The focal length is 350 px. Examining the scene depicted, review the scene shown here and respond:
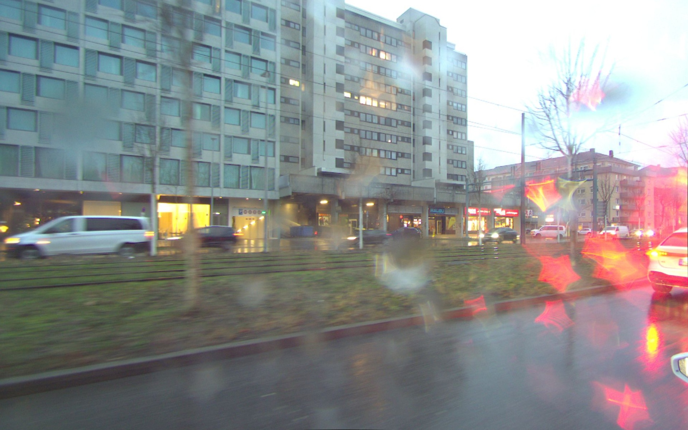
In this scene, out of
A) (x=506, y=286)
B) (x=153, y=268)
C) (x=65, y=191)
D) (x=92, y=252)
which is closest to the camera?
(x=506, y=286)

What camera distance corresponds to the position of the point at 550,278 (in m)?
8.25

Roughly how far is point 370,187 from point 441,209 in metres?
14.0

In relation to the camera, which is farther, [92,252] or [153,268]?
[92,252]

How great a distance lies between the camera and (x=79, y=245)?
14712 millimetres

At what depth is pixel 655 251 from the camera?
282 inches

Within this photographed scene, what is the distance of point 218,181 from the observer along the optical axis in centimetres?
3543

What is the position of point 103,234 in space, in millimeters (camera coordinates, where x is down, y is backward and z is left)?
(679, -15120, 10439)

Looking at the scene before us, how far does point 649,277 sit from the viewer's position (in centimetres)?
718

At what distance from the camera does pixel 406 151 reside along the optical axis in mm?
63252

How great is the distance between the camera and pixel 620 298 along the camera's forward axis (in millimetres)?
7342

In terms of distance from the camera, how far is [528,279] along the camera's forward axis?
8.02m

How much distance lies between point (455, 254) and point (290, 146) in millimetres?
41501

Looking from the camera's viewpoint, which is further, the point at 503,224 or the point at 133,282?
the point at 503,224

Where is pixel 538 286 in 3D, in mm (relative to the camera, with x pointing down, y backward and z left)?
(1323, -7029, -3825)

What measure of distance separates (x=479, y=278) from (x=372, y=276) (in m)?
2.47

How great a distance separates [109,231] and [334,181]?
2612 centimetres

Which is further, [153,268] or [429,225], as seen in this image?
[429,225]

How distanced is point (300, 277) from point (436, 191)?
4363 centimetres

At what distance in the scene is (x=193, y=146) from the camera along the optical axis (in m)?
34.5

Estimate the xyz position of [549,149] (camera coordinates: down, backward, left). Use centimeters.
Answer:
(-191, -1033, -593)

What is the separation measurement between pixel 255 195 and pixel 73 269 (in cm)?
3112

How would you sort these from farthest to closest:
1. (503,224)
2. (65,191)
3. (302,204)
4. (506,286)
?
(503,224)
(302,204)
(65,191)
(506,286)
